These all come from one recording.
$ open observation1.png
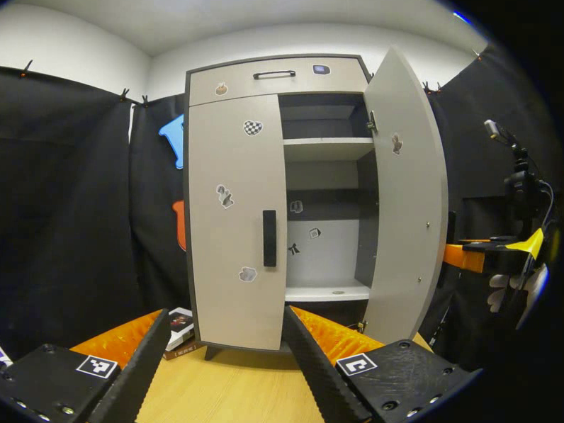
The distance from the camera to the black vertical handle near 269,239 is 488 millimeters.
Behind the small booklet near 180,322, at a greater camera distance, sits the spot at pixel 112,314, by 120 millimeters.
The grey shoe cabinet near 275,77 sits 503 millimeters from the camera.
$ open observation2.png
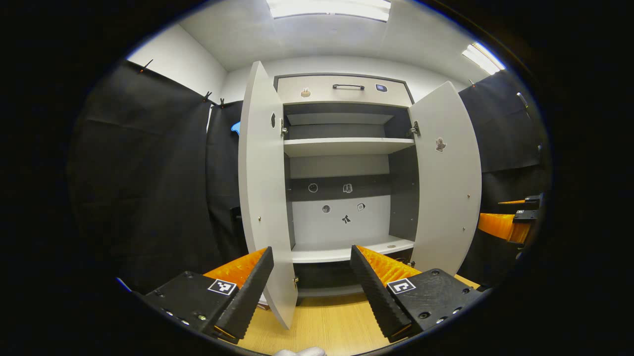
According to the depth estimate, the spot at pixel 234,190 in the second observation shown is 828 millimeters from the camera.
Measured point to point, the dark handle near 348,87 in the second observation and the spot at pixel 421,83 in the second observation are 1638 millimeters apart.
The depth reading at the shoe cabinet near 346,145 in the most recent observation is 477 millimeters.
